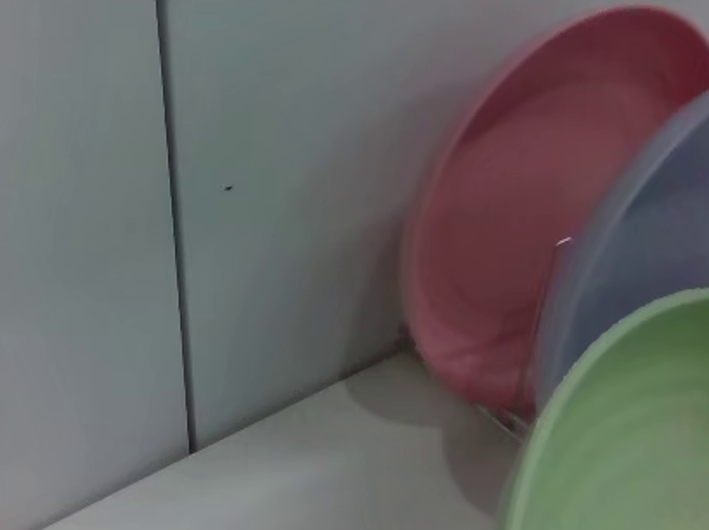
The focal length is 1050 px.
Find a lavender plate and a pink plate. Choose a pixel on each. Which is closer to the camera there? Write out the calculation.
Lavender plate: pixel (671, 212), depth: about 43.1 cm
Pink plate: pixel (543, 205), depth: about 50.2 cm
Depths: 43.1 < 50.2
Answer: lavender plate
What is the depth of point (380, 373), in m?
0.54
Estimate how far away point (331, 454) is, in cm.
49.3
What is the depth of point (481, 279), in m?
0.49
